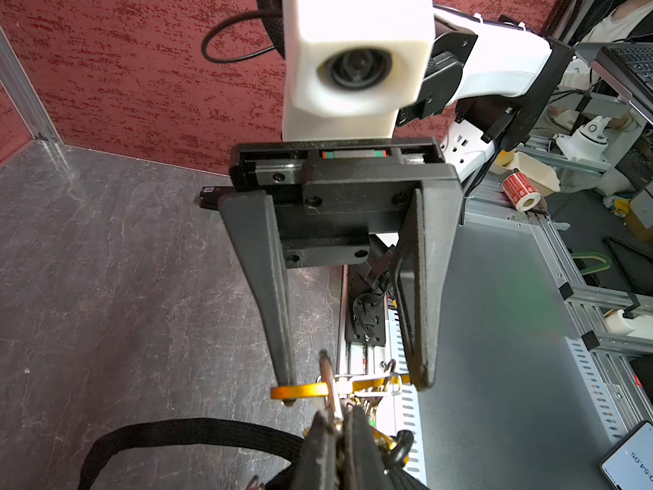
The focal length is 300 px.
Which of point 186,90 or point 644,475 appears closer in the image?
point 644,475

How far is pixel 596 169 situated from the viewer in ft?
3.383

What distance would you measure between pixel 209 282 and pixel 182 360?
0.438 feet

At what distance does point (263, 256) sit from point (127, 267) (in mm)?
529

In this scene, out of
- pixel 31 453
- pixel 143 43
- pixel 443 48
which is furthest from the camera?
pixel 143 43

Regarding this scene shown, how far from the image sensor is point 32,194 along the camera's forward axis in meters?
0.608

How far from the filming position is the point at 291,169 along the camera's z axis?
138 millimetres

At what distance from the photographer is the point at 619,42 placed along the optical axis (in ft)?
1.625

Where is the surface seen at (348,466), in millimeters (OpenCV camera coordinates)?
(5, 49, 70)

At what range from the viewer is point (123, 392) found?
42.4 cm

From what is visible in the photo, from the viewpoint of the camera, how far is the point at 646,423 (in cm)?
49.1

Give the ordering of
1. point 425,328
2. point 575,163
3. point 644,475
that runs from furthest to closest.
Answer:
point 575,163
point 644,475
point 425,328

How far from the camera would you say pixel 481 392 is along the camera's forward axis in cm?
49.3

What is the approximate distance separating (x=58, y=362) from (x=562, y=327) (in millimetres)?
880

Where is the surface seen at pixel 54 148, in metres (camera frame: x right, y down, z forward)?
(-0.595, -0.198, 0.694)

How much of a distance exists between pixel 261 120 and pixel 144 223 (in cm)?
31.5

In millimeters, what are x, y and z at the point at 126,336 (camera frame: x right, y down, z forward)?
(-303, 131, 470)

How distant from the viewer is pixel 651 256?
2.022 metres

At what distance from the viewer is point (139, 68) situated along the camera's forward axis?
0.635 m

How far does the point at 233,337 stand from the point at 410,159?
17.18 inches

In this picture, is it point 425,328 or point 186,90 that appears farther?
point 186,90

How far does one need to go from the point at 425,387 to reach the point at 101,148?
0.936 m

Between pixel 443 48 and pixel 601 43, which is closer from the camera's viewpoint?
pixel 443 48
